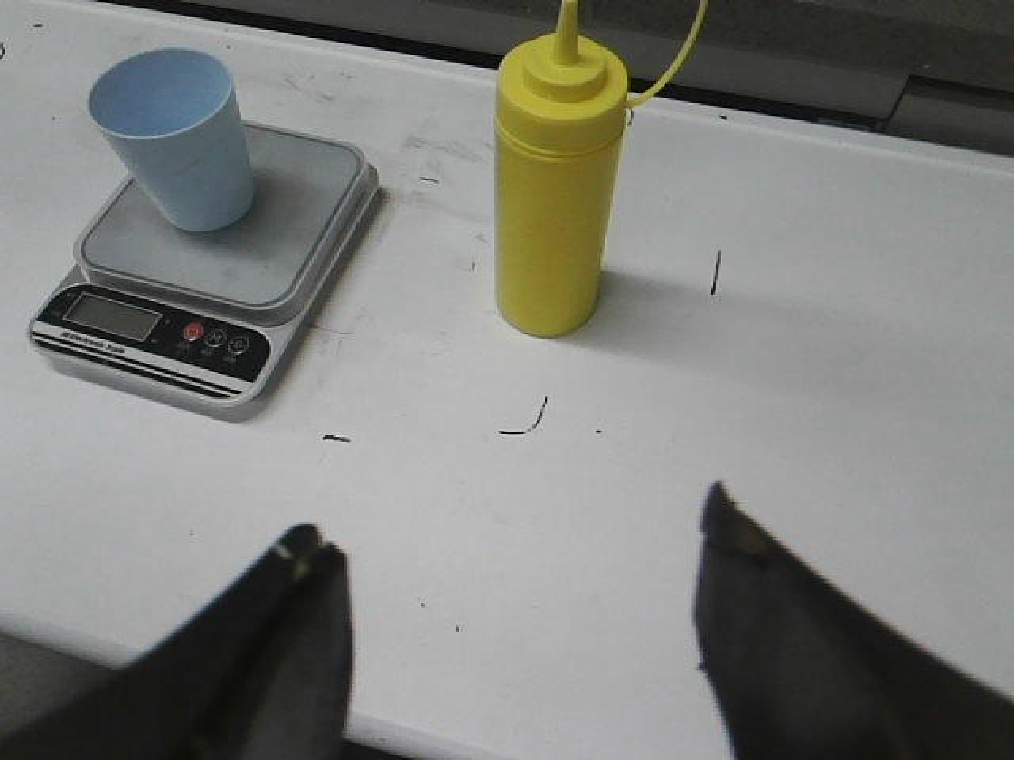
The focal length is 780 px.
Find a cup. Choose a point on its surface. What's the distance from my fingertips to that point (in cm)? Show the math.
Where the fingertips would meet: pixel (522, 575), depth ≈ 11.7 cm
Cup: pixel (163, 106), depth ≈ 45.1 cm
Ahead = object depth − fingertip depth = 45.1 − 11.7 = 33.4 cm
Right of the fingertips ≈ -19.7 cm
Down from the fingertips ≈ -17.8 cm
Total distance = √(ahead² + right² + down²) = √(33.4² + (-19.7)² + (-17.8)²) = 42.7 cm
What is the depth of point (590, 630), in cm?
37.9
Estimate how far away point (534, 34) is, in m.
0.593
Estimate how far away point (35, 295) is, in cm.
49.4
